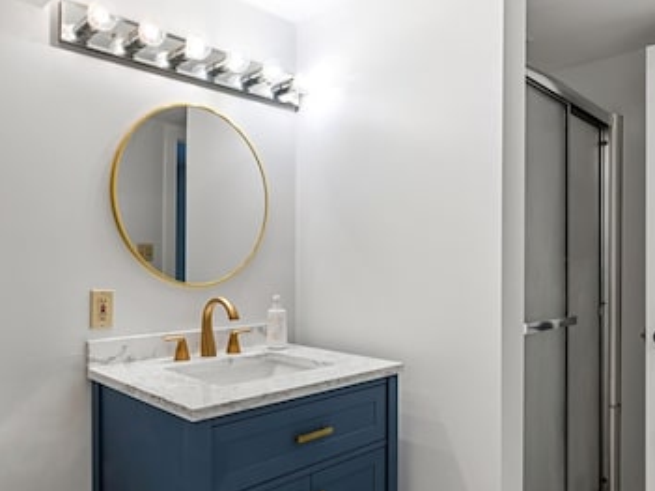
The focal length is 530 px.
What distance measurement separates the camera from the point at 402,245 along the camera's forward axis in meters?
1.90

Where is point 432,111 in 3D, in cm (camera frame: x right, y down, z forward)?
(33, -43, 184)

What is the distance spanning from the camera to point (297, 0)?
2118 mm

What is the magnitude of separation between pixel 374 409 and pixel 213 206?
92 centimetres

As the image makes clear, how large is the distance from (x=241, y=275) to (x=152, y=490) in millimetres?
910

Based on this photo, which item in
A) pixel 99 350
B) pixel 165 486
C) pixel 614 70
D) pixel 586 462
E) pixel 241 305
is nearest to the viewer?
pixel 165 486

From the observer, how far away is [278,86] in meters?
2.12

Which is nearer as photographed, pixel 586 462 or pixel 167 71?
pixel 167 71

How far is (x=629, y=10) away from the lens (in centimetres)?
233

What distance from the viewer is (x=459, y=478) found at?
169 centimetres

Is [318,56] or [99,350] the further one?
[318,56]

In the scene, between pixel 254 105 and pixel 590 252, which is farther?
pixel 590 252

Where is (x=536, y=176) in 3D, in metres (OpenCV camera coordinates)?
(0.76, -0.25, 2.08)

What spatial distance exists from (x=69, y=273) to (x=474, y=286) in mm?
1243

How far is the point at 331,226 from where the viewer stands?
2.14m

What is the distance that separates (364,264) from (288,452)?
0.83 m

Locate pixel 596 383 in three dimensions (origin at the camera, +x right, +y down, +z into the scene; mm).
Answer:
(1224, 645, 2533)

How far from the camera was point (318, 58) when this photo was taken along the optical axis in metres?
2.22

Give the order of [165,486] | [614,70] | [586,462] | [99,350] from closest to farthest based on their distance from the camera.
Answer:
[165,486] < [99,350] < [586,462] < [614,70]

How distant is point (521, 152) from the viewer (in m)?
1.75

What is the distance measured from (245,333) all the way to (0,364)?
0.85 metres

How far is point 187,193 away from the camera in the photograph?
187cm

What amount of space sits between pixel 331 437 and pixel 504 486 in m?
0.57
